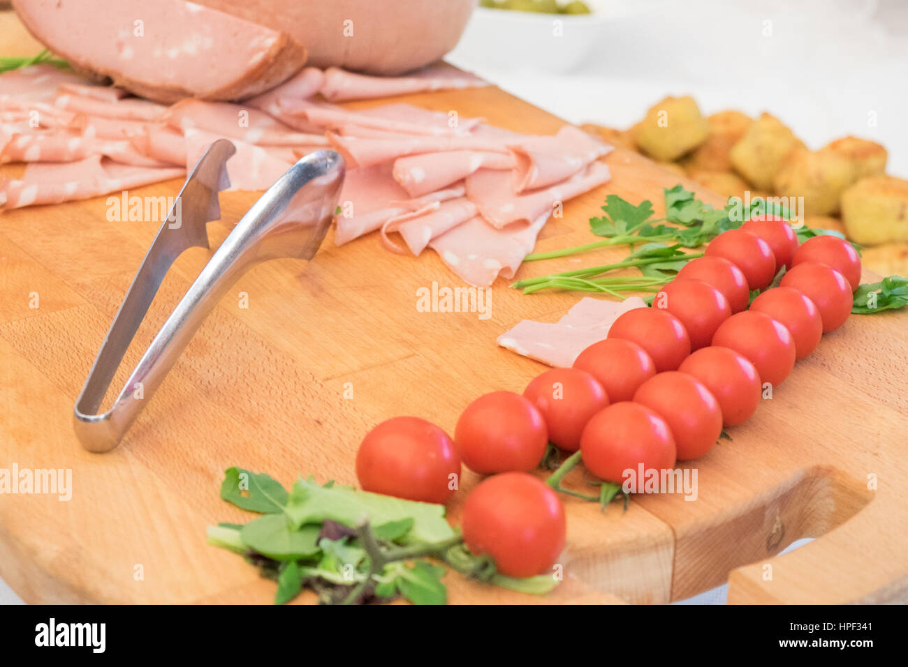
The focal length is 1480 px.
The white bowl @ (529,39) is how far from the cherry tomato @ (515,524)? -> About 65cm
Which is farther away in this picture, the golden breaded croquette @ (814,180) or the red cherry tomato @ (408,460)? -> The golden breaded croquette
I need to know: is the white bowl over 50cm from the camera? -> Yes
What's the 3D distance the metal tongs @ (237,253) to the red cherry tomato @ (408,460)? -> About 12cm
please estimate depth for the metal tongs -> About 59cm
